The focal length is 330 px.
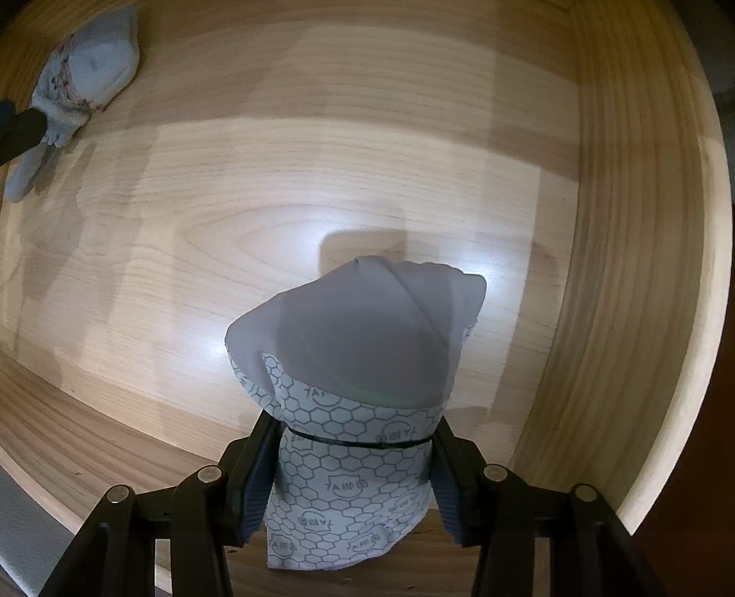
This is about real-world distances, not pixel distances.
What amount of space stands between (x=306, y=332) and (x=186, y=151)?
0.09 metres

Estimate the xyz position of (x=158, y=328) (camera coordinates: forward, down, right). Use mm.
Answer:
(115, 11, -87)

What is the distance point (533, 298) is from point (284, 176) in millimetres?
98

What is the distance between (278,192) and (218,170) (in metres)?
0.03

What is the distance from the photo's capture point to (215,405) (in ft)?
0.39

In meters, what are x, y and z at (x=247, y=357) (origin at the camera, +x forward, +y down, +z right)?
(0.086, 0.016, -0.034)

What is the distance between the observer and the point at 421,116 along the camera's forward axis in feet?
0.33

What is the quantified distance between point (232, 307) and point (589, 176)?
144 millimetres

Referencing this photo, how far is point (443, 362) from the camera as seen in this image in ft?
0.28

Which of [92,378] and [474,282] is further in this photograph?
[92,378]

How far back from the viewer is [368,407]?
80 millimetres

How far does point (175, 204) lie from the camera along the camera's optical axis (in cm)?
10.8

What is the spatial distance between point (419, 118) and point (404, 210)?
0.04 meters

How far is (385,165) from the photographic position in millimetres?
104

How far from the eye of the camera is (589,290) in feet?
0.31

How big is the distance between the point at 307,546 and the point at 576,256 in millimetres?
139

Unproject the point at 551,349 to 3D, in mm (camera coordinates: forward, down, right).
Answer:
(111, 18, 71)

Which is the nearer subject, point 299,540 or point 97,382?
point 299,540

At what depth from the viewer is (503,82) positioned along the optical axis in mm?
97

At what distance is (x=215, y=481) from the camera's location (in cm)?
6.5
